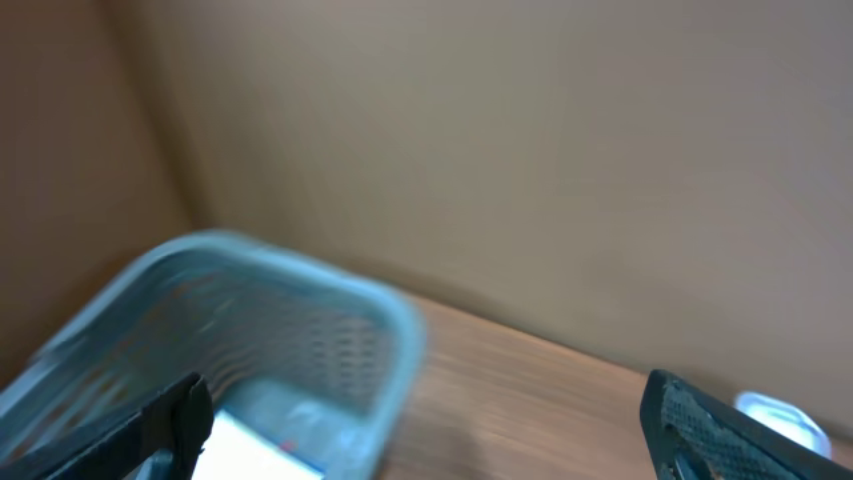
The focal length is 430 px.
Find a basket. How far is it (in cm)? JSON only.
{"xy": [227, 308], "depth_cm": 50.2}
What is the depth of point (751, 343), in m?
0.579
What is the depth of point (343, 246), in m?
0.775
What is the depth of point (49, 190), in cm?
59.5
